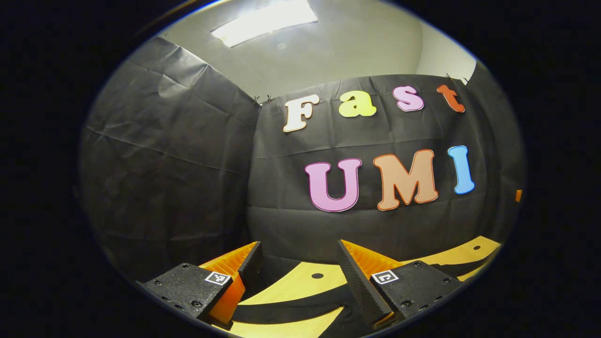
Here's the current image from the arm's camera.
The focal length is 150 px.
> Estimate how far from the lens the surface at (231, 93) is. Measure in cm.
The z-distance from the camera to the surface at (231, 93) is 83.1 centimetres.
> How far does the surface at (206, 124) lie from the point of view of this shot? Measure in cm.
Seen from the camera, the surface at (206, 124) lies at a depth of 63.9 centimetres.
> Say which is nearer to the lens: the surface at (292, 109) or the surface at (290, 241).
In the depth comparison of the surface at (292, 109) and the surface at (290, 241), the closer one is the surface at (290, 241).
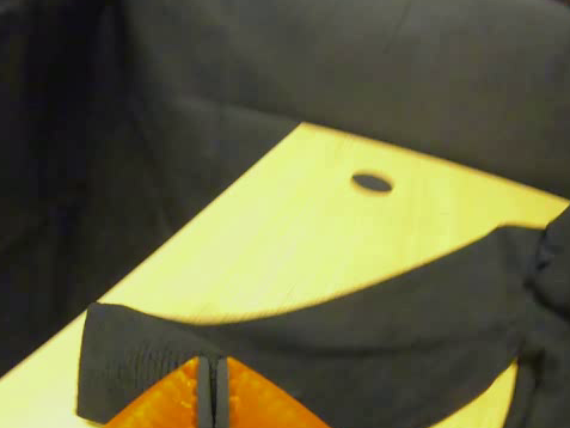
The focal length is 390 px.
> Estimate how far from the lens the surface at (36, 234) is. Measure in cm.
The z-distance from the camera to the surface at (36, 234) is 52.7 centimetres.
> How far does the surface at (385, 323) lie from the point of view of this shot? Measure in cm.
Seen from the camera, the surface at (385, 323) lies at a depth of 25.8 centimetres.
> Say which is nearer to the lens: the surface at (8, 135) or the surface at (344, 364).
In the depth comparison of the surface at (8, 135) and the surface at (344, 364), the closer one is the surface at (344, 364).
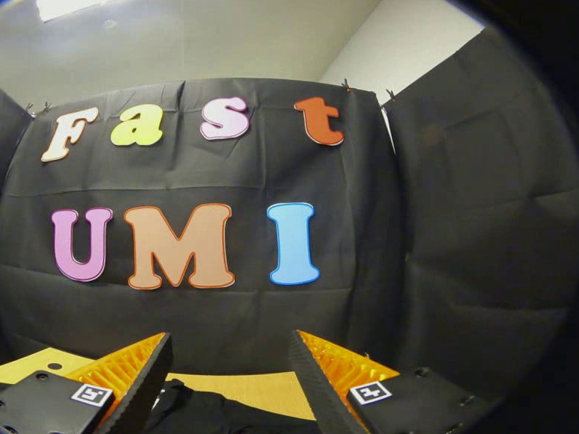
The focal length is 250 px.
> Estimate how far from the lens the surface at (318, 183) is. Measure in cm.
The z-distance from the camera to the surface at (318, 183) is 94.5 centimetres.
> How far does the surface at (216, 235) lie from the point of view of this shot? Measure in cm.
Seen from the camera, the surface at (216, 235) lies at a depth of 76.5 centimetres.
> Say which is nearer to the lens: the surface at (25, 219) or the surface at (52, 169).
In the depth comparison of the surface at (25, 219) and the surface at (52, 169), the closer one is the surface at (25, 219).
